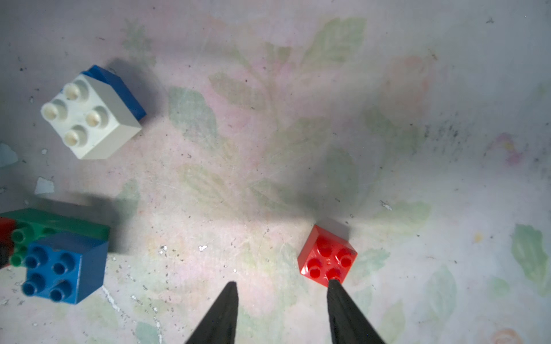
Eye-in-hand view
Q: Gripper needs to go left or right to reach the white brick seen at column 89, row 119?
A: left
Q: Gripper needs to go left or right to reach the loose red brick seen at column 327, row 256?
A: right
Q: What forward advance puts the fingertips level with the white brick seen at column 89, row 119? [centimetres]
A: about 4.6cm
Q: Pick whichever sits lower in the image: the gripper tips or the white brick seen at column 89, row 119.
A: the gripper tips
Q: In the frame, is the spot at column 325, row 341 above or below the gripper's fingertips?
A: below
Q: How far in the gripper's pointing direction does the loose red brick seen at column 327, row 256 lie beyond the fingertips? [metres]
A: about 0.036m
